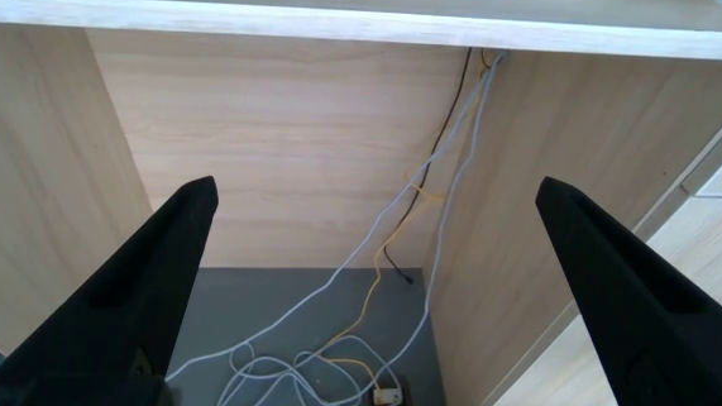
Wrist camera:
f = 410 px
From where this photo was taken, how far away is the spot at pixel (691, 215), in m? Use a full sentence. The estimated depth of the spot at pixel (691, 215) from the camera is 0.415 m.
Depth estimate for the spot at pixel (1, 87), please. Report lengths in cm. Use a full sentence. The spot at pixel (1, 87) lies at roughly 56.5 cm from the camera.
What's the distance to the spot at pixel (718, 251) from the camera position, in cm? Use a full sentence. Along the camera's viewing axis, the spot at pixel (718, 251) is 45.0 cm out.
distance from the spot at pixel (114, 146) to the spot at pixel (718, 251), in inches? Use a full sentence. The direct distance between the spot at pixel (114, 146) and the spot at pixel (718, 251) works out to 38.9 in.
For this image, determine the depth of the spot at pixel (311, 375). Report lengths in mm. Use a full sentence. Measured from the camera, the spot at pixel (311, 375) is 1084 mm away.
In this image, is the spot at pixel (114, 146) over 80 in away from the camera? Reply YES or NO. NO.
